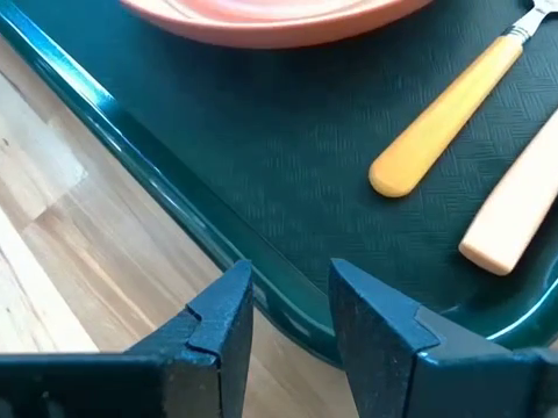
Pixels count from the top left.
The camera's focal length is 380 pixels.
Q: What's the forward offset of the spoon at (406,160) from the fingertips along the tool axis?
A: About 6 centimeters.
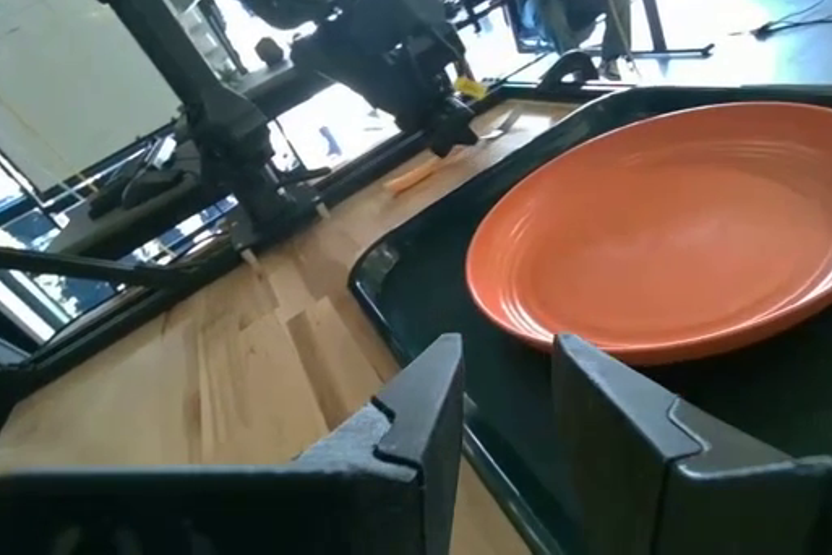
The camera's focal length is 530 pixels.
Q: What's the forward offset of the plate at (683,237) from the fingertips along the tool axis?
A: About 23 centimeters.
